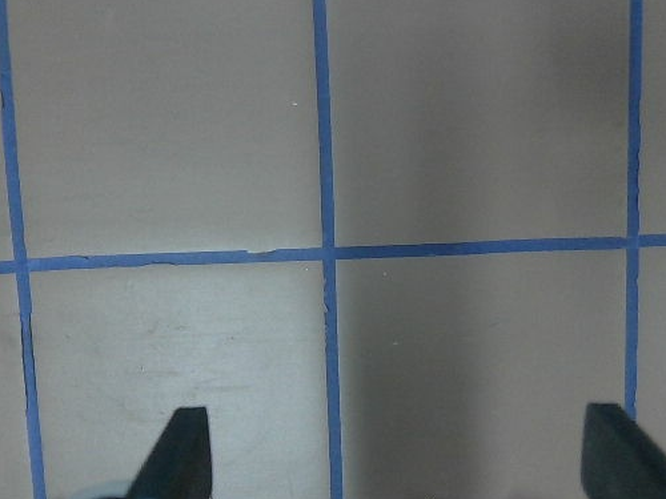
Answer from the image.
<question>Camera-to-spot at pixel (211, 276) range? [centimetres] No need to be exact. Digits only.</question>
<answer>49</answer>
<question>Estimate how far from the lens the spot at pixel (108, 483) is. [centimetres] No need to be exact. Digits only.</question>
<answer>50</answer>
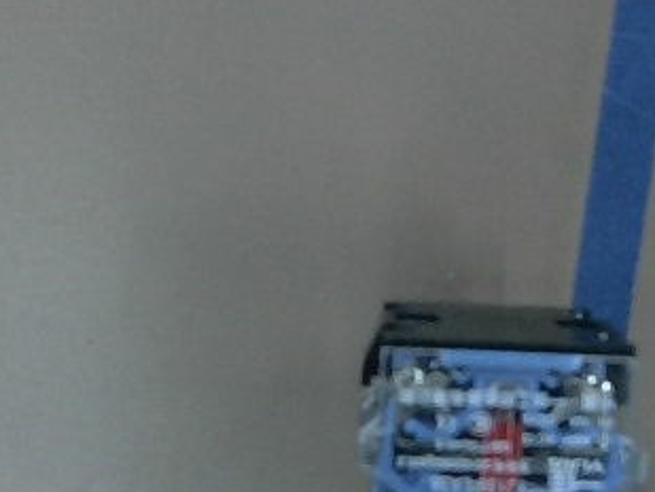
<question>Camera-to-spot at pixel (626, 268) range? [centimetres] No need to be exact. Digits only.</question>
<answer>16</answer>
<question>Estimate how far from the lens the spot at pixel (450, 274) is. [centimetres] No need to be exact. Digits only.</question>
<answer>16</answer>
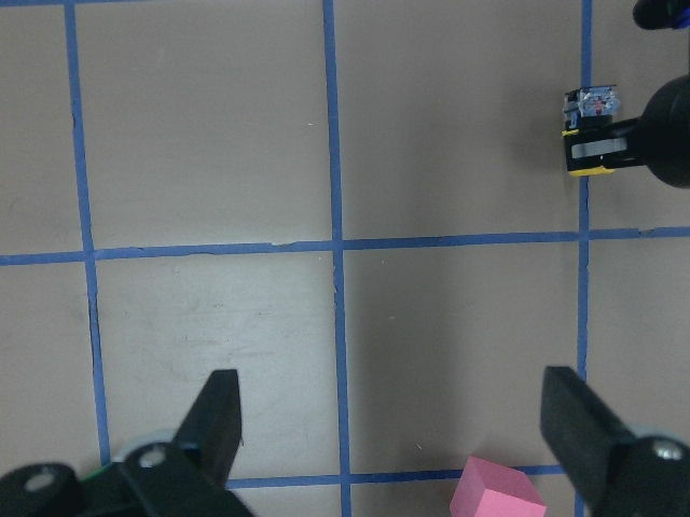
<question>Camera-to-spot at pixel (563, 80) range? [centimetres] No need to be exact. Digits only.</question>
<answer>47</answer>
<question>Estimate how far from the lens the spot at pixel (170, 453) is. [centimetres] No need to be exact. Digits only.</question>
<answer>10</answer>
